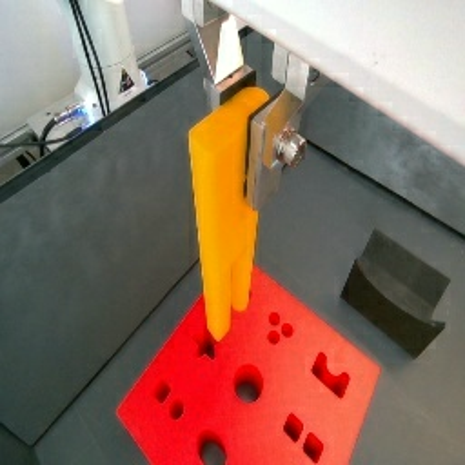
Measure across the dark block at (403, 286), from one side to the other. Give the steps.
True size ≈ 11.1 cm
Edge pixels: (376, 325), (421, 262)
Size in the image = √((421 - 376)² + (325 - 262)²) = 77 px
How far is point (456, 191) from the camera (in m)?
0.508
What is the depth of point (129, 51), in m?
0.569
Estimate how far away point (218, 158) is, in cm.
11.9
